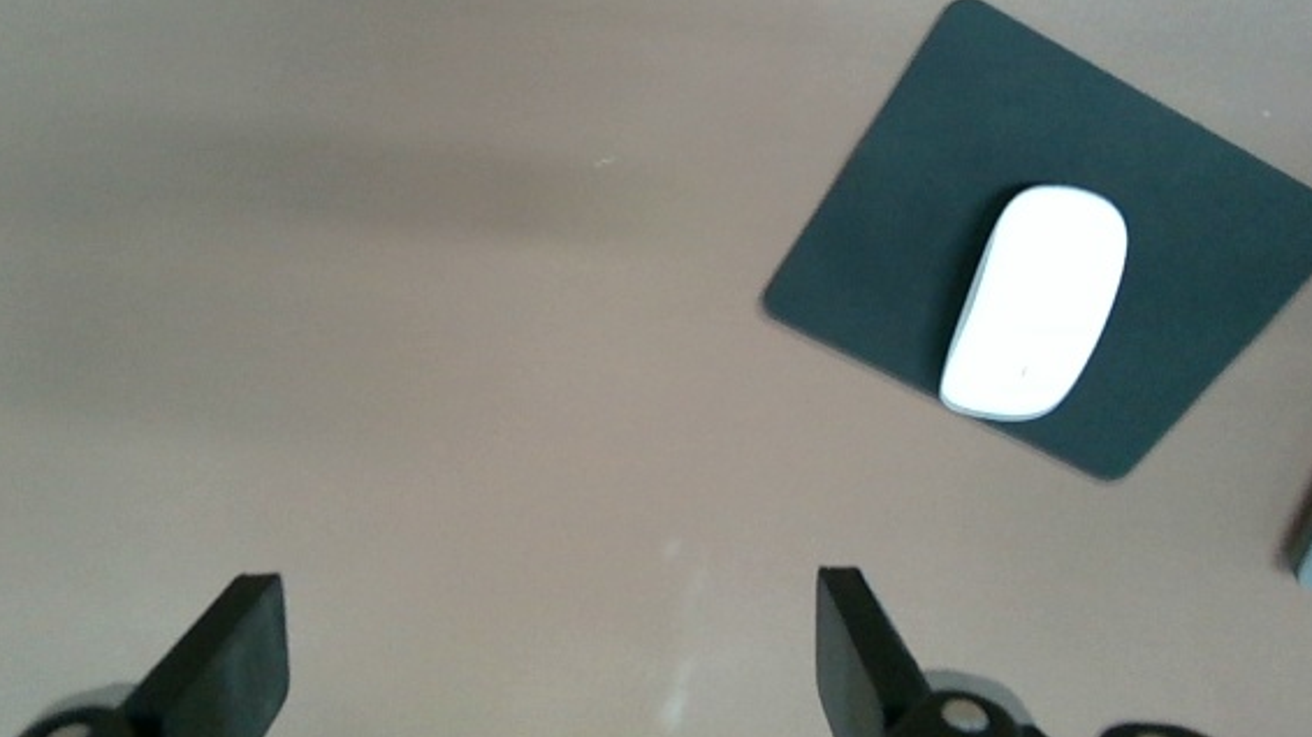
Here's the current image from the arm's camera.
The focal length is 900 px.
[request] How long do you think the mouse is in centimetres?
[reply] 11
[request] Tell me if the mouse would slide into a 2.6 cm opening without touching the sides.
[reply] no
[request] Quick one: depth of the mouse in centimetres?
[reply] 38
